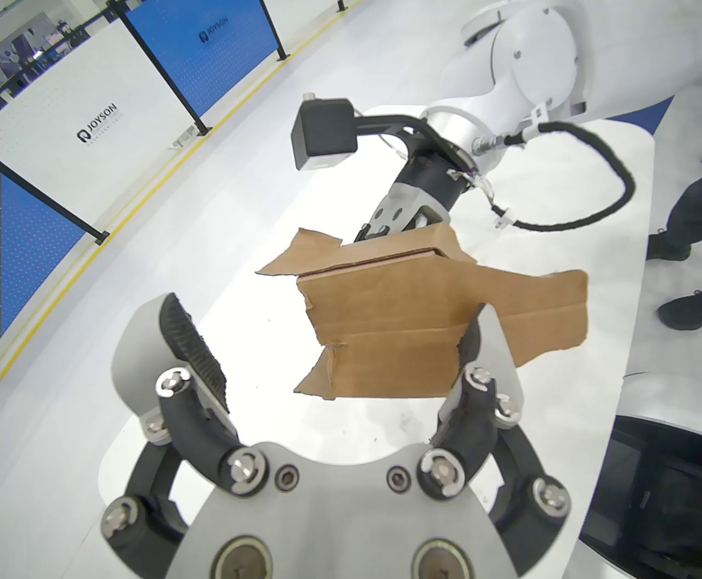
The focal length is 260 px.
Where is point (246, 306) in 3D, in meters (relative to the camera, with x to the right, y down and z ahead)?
(-0.170, 0.022, 0.474)

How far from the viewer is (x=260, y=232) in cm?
158.3

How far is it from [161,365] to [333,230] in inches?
17.68

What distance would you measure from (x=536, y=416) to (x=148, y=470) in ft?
1.158

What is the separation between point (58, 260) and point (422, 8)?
4.196 m

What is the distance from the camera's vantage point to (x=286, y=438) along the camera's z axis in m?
0.346

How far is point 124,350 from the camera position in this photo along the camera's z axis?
0.264 feet

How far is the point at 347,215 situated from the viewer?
1.675 feet

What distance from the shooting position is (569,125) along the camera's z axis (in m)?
0.139

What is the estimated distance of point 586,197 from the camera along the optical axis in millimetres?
382

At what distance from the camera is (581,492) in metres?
0.237

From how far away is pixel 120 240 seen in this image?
2.008 meters

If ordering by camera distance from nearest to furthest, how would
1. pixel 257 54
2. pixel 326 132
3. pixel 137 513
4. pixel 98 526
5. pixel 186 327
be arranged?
pixel 137 513 < pixel 186 327 < pixel 326 132 < pixel 98 526 < pixel 257 54

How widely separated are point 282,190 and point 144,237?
45.05 inches

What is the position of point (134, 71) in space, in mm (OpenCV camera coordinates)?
(-1626, -1755, 1889)

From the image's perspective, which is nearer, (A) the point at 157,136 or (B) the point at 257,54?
(A) the point at 157,136

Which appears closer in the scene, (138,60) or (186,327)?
(186,327)

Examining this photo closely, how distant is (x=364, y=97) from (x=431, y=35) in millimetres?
1013

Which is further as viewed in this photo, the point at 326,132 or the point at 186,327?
the point at 326,132

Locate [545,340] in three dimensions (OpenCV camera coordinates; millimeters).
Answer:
(110, 25, 137)

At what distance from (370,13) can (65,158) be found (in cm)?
349.4

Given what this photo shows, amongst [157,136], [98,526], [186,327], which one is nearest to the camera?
[186,327]

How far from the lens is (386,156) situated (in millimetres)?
559
